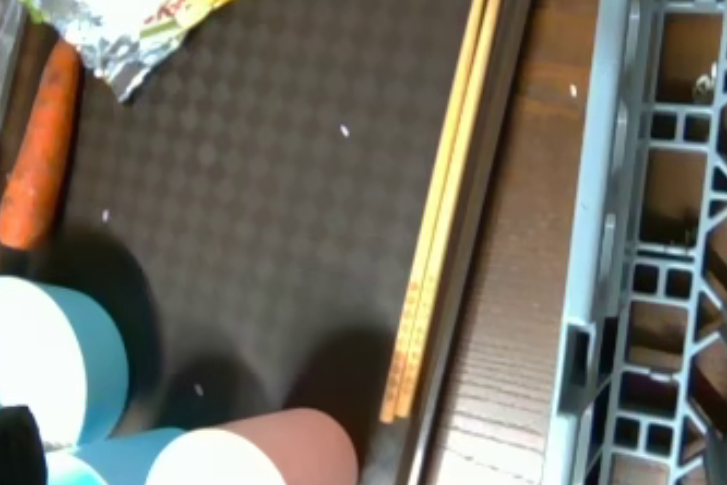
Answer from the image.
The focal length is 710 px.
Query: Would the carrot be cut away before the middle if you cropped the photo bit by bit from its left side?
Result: yes
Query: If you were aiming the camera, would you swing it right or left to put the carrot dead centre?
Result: left
